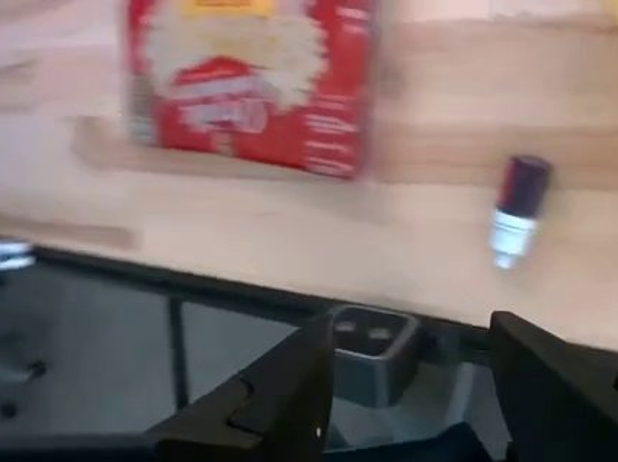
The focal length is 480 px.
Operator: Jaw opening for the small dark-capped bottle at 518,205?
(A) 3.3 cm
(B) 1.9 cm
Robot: (B) 1.9 cm
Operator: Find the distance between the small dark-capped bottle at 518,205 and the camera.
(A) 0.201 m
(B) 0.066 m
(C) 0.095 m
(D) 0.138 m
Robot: (A) 0.201 m
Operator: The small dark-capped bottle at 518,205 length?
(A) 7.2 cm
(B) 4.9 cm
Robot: (B) 4.9 cm
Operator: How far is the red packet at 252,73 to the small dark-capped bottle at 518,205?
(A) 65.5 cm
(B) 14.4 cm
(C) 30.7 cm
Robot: (B) 14.4 cm
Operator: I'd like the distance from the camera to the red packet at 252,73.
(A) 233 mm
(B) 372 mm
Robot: (A) 233 mm
